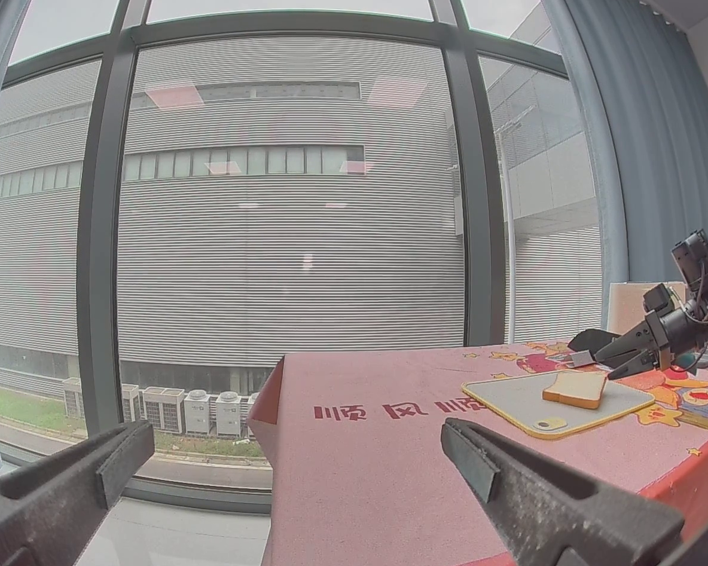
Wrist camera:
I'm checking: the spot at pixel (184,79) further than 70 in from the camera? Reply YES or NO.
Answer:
NO
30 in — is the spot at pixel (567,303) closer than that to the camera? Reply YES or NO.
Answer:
NO
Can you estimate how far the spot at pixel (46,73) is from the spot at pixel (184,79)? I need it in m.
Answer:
around 0.750 m
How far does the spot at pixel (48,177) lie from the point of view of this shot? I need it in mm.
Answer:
around 870 mm
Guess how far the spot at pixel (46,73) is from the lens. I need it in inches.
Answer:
around 32.1 in
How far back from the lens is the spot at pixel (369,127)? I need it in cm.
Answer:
around 118.5 cm
